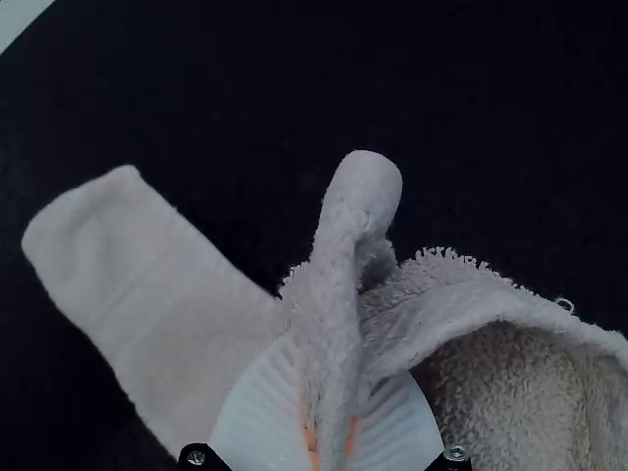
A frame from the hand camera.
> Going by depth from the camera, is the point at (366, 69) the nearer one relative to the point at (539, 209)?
no
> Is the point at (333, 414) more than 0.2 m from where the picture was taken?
no
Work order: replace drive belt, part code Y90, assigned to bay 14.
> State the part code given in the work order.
The part code is Y90.
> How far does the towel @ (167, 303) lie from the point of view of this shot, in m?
about 0.265 m
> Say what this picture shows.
A gripper with pale ribbed fingers is pinching a light greyish cloth with a looped pile over a very dark surface.
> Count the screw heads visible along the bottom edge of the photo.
There are two screw heads visible.
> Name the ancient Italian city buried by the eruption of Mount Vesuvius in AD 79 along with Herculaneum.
Pompeii
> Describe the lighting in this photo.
The lighting is rather dim, with the background almost black.
